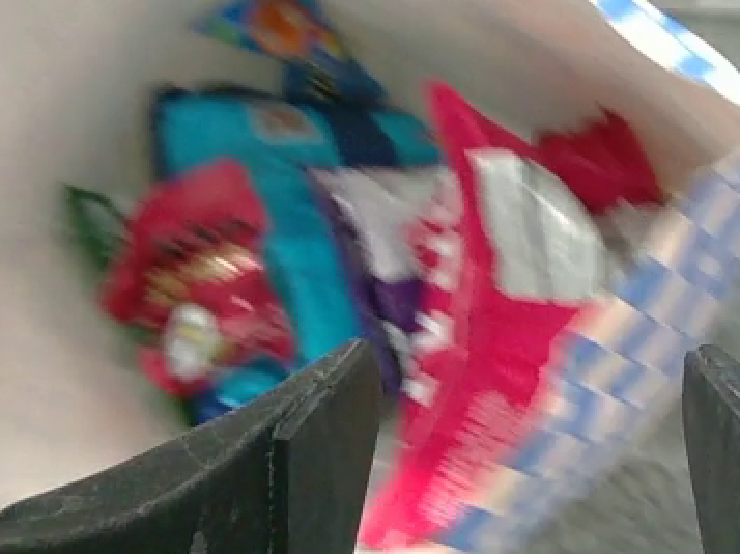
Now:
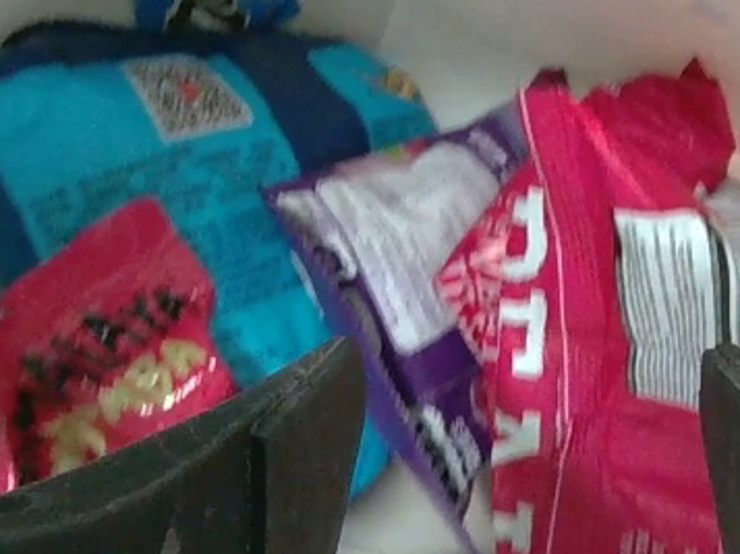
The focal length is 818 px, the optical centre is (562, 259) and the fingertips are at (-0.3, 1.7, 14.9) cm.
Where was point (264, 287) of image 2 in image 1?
[299, 228]
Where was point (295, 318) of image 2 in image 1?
[313, 247]
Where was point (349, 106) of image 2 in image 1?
[389, 140]
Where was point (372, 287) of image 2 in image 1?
[361, 231]
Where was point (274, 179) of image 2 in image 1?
[315, 164]
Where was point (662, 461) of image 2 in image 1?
[517, 345]
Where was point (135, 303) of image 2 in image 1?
[215, 221]
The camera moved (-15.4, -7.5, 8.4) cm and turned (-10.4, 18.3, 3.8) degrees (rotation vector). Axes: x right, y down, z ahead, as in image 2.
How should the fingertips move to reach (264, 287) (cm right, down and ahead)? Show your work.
In image 1: (299, 228)
Lens distortion: small
Corrected for the turn = (299, 228) rotated by (10.4, -18.3, -3.8) degrees = (-55, 87)
Disparity in x = -55 - 264 = -319 px
Pixels from centre = -55 - 562 = -617 px
Depth = (focal length × move right - pixels from centre × move ahead) / disparity = (818 × (-15.4) - (-617) × 8.4) / (-319) = (-12597.2 - (-5182.8)) / (-319) = -7414.4 / (-319) = 23.2 cm
Right of the camera = (x - centre x) × depth / focal length = (264 - 562) × 23.2 / 818 = -8.5 cm
Down from the camera = (y - centre y) × depth / focal length = (287 - 259) × 23.2 / 818 = 0.8 cm
From the fingertips = (right, down, depth) - fingertips = (-8.5, 0.8, 23.2) - (-0.3, 1.7, 14.9) = (-8.2, -0.9, 8.3) cm
Would the fingertips close on that exact spot? no
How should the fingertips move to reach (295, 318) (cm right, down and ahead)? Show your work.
In image 1: (313, 247)
Lens distortion: small
Corrected for the turn = (313, 247) rotated by (10.4, -18.3, -3.8) degrees = (-31, 110)
Disparity in x = -31 - 295 = -326 px
Pixels from centre = -31 - 562 = -593 px
Depth = (focal length × move right - pixels from centre × move ahead) / disparity = (818 × (-15.4) - (-593) × 8.4) / (-326) = (-12597.2 - (-4981.2)) / (-326) = -7616 / (-326) = 23.4 cm
Right of the camera = (x - centre x) × depth / focal length = (295 - 562) × 23.4 / 818 = -7.6 cm
Down from the camera = (y - centre y) × depth / focal length = (318 - 259) × 23.4 / 818 = 1.7 cm
From the fingertips = (right, down, depth) - fingertips = (-7.6, 1.7, 23.4) - (-0.3, 1.7, 14.9) = (-7.3, 0.0, 8.5) cm
Would the fingertips close on that exact spot? no
